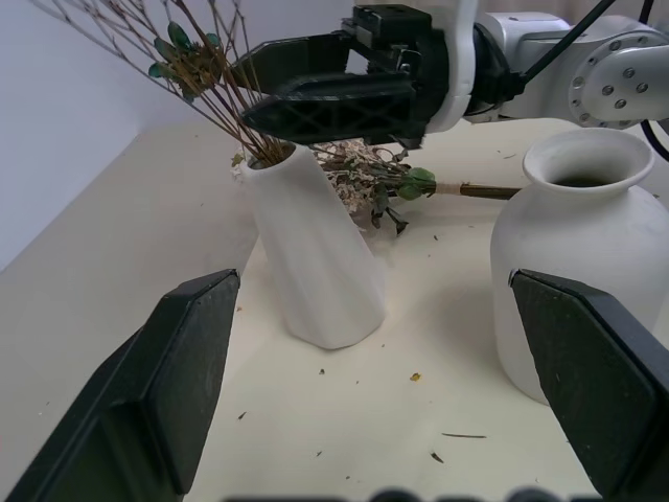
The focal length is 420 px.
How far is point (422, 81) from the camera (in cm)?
18.5
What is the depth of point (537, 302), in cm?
9.2
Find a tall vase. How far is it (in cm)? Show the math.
Pixel: (328, 276)
Edge pixels: (269, 262), (360, 234)
Span in the image = √((360 - 269)² + (262 - 234)²) = 95 px
Physical span ≈ 6.2 cm
Distance from the camera = focal length · physical span / span in the image = 420 · 6.2 / 95 = 27.4 cm
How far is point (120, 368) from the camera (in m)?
0.063
